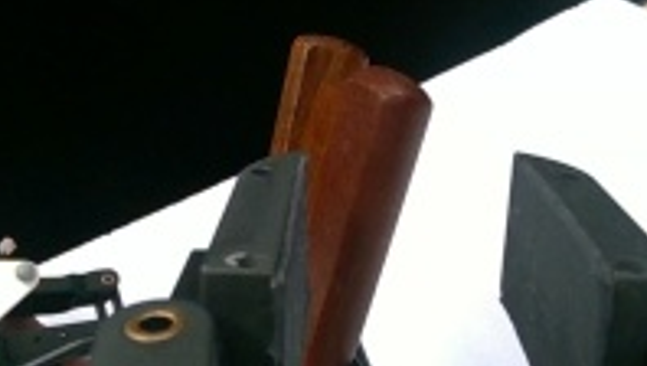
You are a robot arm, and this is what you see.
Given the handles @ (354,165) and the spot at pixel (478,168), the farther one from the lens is the spot at pixel (478,168).
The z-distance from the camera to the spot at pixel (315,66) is 14.5 cm.
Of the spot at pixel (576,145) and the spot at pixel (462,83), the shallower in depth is the spot at pixel (576,145).
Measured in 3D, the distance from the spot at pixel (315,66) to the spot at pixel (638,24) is 37.3 cm.
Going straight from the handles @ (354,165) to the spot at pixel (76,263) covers 31.3 cm.
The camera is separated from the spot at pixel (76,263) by 41.1 cm.
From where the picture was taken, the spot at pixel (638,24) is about 44.7 cm away.
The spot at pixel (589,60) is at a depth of 43.1 cm.
